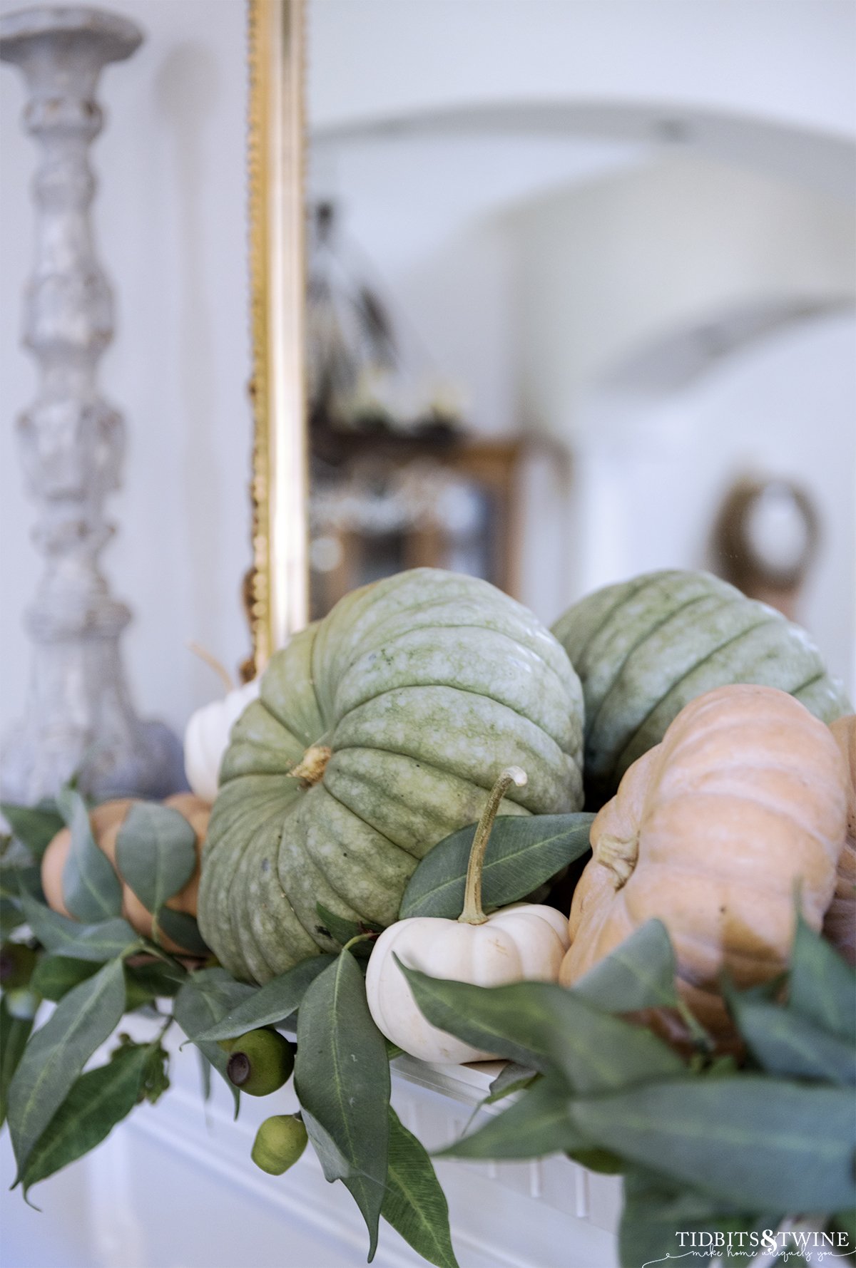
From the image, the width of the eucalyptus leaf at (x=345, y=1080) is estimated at 4.1 centimeters.
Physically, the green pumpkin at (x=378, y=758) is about 22.4 centimeters in length.
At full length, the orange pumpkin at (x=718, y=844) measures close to 14.6 centimeters.
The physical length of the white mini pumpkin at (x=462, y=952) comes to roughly 13.1 centimeters.
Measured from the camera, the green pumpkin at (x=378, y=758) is 80.3 centimeters away.
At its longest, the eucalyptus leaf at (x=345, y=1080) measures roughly 12.9 centimeters.
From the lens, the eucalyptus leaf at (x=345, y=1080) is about 73.7 centimeters away.
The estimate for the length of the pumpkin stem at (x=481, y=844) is 7.3 centimeters.
